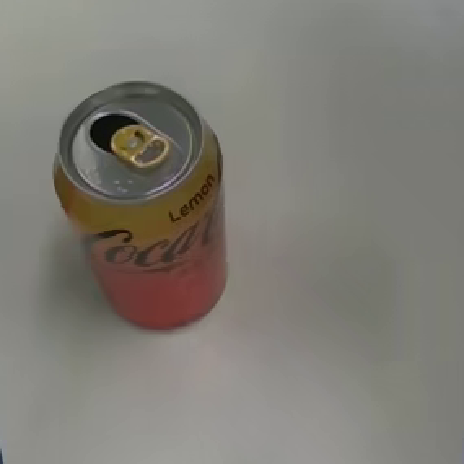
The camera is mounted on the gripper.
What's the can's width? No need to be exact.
6 centimeters
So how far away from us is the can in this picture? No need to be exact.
23 centimeters
